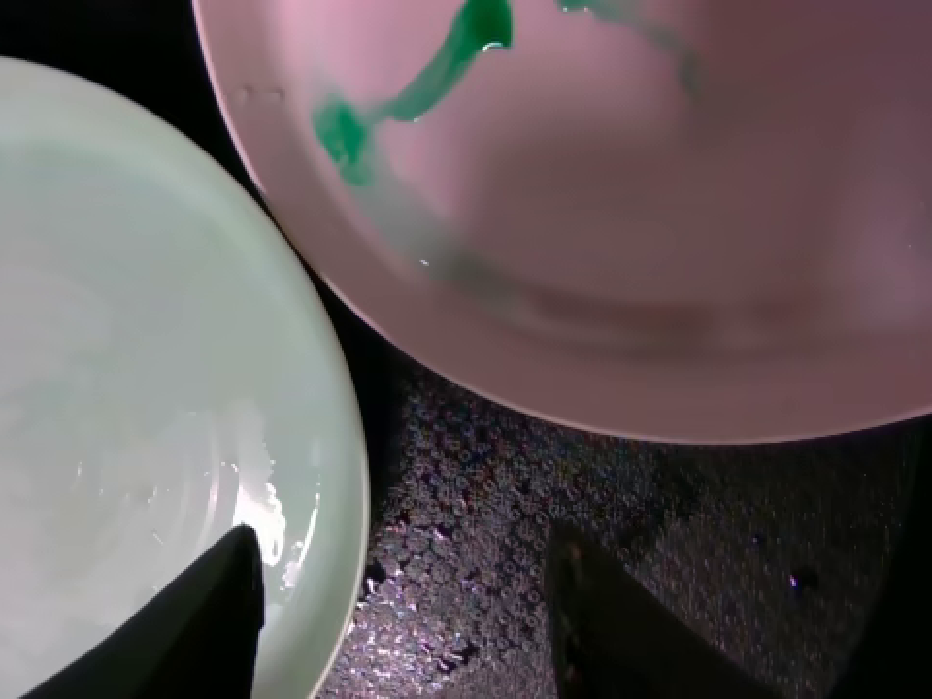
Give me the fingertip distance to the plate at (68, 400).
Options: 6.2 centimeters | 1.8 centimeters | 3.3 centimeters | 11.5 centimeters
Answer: 11.5 centimeters
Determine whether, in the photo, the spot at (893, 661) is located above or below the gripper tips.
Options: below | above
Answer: below
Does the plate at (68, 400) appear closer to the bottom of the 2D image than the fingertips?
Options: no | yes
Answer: no
